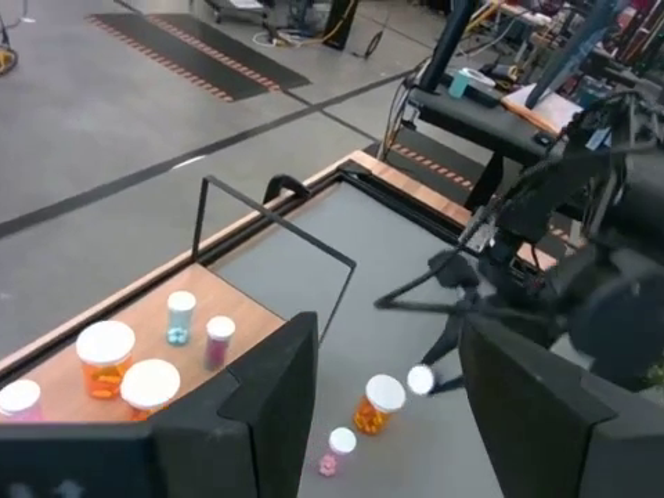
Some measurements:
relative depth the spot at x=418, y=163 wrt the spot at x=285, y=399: 2.4 metres.
